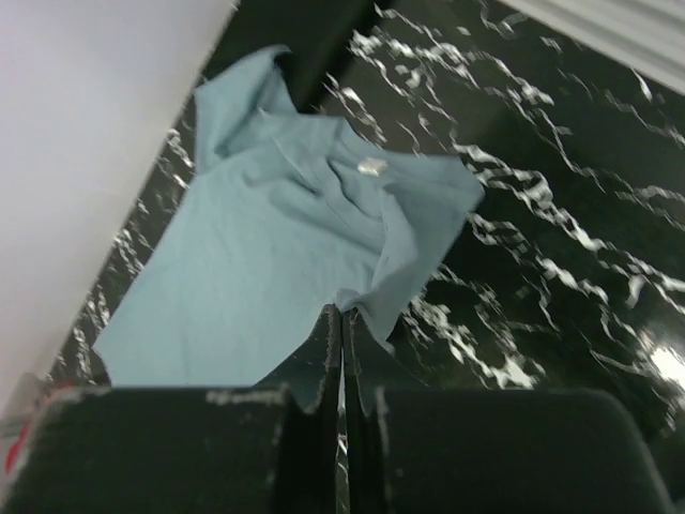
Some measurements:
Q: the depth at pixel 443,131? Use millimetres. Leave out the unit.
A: 406
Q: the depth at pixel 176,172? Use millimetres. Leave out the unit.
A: 660
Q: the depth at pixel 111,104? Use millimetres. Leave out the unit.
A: 596
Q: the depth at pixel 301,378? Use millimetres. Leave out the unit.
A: 85
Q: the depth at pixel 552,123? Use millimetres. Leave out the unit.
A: 351
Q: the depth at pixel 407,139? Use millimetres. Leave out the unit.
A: 428
